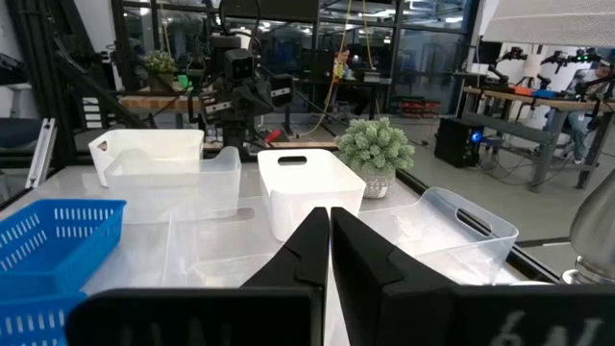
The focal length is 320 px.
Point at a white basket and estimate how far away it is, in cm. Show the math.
Position in the image: (167, 144)
Opposite edges: (94, 162), (202, 131)
Apparent size = √((202 - 94)² + (162 - 131)²) = 112 px
True size ≈ 20.4 cm
Depth = focal length × true size / apparent size = 320 × 20.4 / 112 = 58.3 cm
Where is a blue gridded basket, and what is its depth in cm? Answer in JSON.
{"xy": [61, 234], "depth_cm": 41.9}
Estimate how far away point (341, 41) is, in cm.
420.8
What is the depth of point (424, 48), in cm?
439.1
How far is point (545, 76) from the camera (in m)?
2.891
